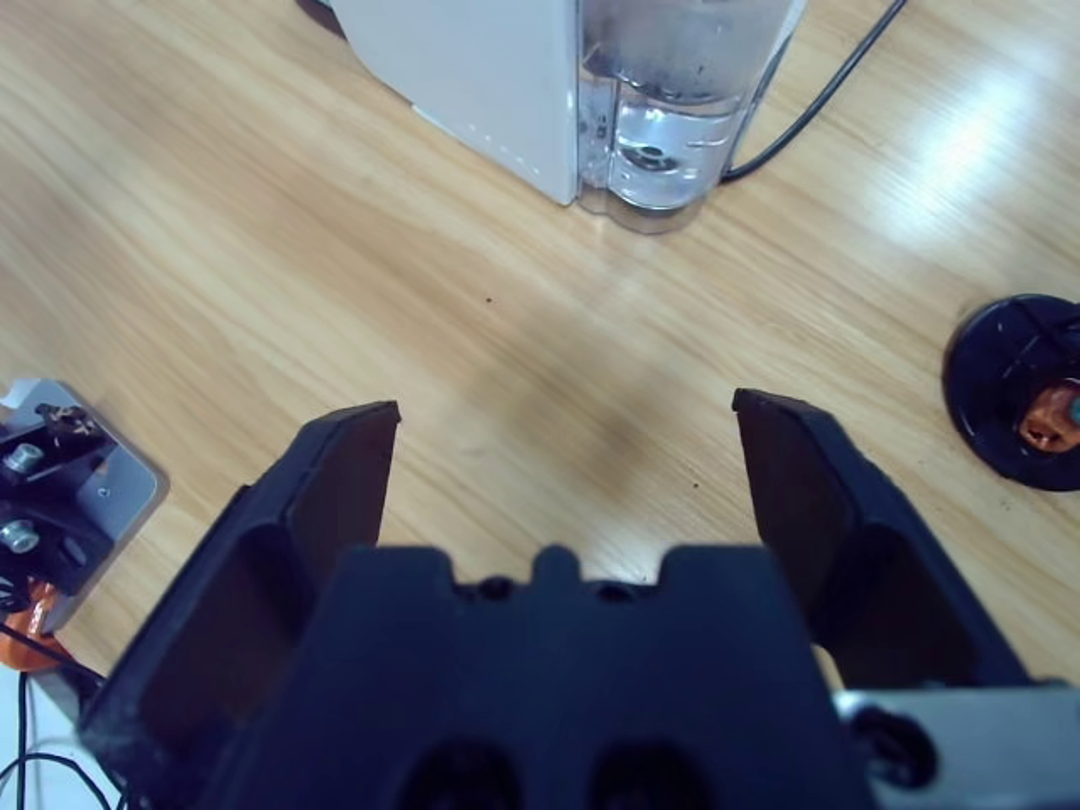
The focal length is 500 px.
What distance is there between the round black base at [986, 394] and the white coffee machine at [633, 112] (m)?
0.237
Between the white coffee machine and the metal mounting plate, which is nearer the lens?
white coffee machine
